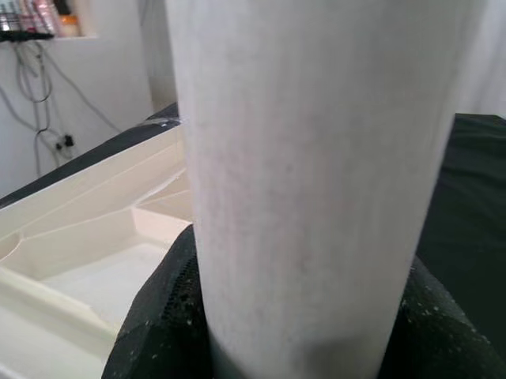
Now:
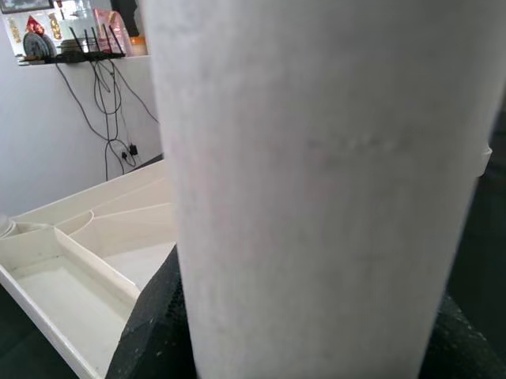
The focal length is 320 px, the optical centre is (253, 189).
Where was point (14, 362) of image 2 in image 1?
out of view
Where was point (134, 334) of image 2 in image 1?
on the gripper
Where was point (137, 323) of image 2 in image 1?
on the gripper
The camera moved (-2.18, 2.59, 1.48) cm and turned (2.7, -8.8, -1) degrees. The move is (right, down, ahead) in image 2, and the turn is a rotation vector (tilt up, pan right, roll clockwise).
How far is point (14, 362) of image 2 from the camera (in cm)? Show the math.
Match in image 1: out of view, so can't triangulate
Depth ≈ 21.7 cm
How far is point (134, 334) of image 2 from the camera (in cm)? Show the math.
Match in image 1: it moves with the camera, so can't triangulate
Depth ≈ 6.2 cm
